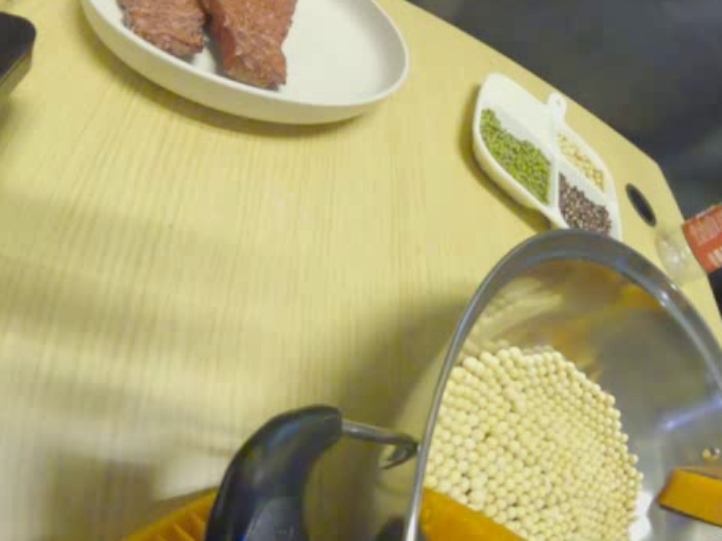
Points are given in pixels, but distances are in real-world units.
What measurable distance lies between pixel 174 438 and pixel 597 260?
0.634ft

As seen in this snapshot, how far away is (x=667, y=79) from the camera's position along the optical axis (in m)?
0.56

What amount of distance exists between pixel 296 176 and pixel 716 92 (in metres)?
0.69

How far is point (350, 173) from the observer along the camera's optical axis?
258 millimetres

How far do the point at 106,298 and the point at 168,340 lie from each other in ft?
0.09

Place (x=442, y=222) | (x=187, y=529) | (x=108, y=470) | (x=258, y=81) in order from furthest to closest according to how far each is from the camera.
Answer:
(x=442, y=222) > (x=258, y=81) > (x=108, y=470) > (x=187, y=529)

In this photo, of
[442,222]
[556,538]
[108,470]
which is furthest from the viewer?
[442,222]

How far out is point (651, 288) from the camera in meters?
0.23

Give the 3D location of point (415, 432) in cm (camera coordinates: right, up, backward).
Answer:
(1.4, -4.5, -11.7)

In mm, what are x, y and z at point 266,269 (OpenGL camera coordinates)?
(-38, 0, -200)

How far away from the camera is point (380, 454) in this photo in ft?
0.40

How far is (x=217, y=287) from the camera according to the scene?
18.4cm

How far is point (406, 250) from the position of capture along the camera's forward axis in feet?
0.82

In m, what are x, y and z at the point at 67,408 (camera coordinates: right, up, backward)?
(-0.089, -0.050, -0.132)

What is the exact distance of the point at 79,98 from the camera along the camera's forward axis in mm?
189

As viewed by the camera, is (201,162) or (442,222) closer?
(201,162)

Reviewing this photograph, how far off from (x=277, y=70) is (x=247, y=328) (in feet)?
0.51

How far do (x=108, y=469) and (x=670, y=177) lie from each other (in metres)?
0.87

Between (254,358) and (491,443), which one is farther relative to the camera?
(491,443)

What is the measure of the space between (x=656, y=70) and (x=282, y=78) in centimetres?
56.2

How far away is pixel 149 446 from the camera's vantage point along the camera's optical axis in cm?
14.1

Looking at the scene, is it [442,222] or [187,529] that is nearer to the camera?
[187,529]

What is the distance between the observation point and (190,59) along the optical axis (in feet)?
0.75
